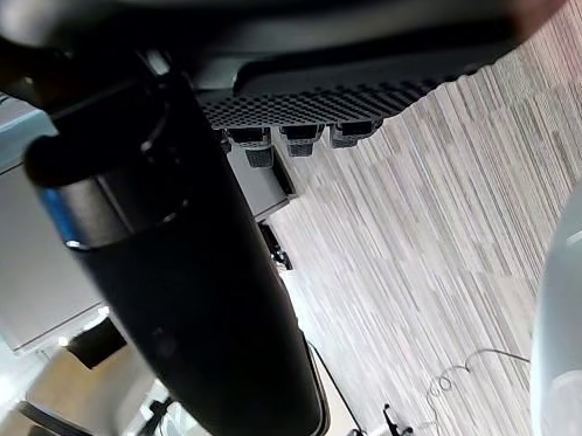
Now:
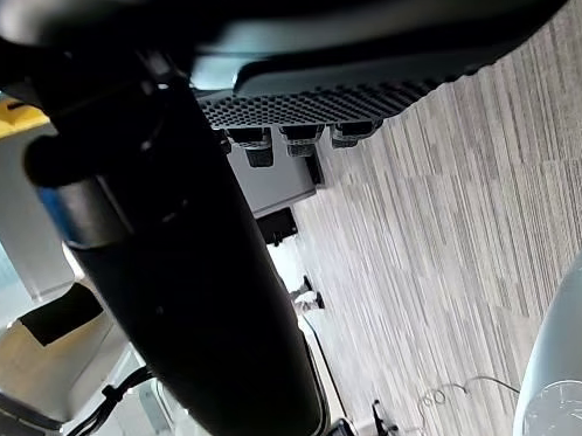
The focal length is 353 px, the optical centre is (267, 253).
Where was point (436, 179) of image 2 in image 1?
[397, 159]
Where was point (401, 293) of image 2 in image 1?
[388, 284]
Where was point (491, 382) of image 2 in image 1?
[490, 354]
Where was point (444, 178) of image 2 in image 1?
[404, 155]
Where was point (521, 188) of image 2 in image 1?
[476, 146]
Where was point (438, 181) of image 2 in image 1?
[399, 160]
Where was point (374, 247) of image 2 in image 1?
[354, 243]
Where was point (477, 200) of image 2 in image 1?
[438, 169]
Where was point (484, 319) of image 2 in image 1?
[470, 289]
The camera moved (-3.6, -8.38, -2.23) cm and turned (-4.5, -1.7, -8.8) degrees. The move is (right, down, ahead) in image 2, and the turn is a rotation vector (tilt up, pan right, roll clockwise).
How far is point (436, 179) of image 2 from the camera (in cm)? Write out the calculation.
In image 1: (397, 159)
Lens distortion: small
Without the rotation = (397, 159) rotated by (4.5, 1.7, 8.8) degrees = (428, 150)
Disparity in y = 150 − 179 = -29 px
Pixels from centre = 150 − 253 = -103 px
Depth = (focal length × move down − pixels from centre × move ahead) ÷ disparity = (353 × (-8.38) − (-103) × (-2.23)) ÷ (-29) = (-2958.14 − 229.69) ÷ (-29) = -3187.83 ÷ (-29) = 109.9 cm
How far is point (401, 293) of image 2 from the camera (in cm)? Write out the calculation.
In image 1: (388, 284)
Lens distortion: small
Without the rotation = (388, 284) rotated by (4.5, 1.7, 8.8) degrees = (395, 275)
Disparity in y = 275 − 293 = -18 px
Pixels from centre = 275 − 253 = 22 px
Depth = (focal length × move down − pixels from centre × move ahead) ÷ disparity = (353 × (-8.38) − 22 × (-2.23)) ÷ (-18) = (-2958.14 − (-49.06)) ÷ (-18) = -2909.08 ÷ (-18) = 161.6 cm
